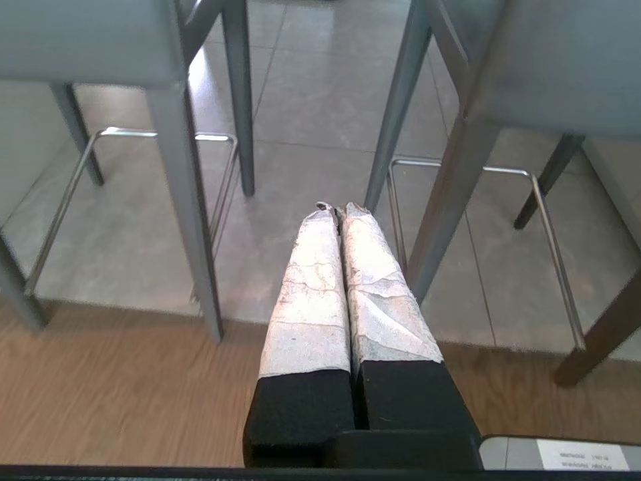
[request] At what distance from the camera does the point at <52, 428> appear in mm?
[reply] 681 mm
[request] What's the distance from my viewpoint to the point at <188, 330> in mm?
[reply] 826 mm
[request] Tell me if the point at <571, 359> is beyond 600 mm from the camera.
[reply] yes
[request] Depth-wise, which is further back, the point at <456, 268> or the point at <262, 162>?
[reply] the point at <262, 162>
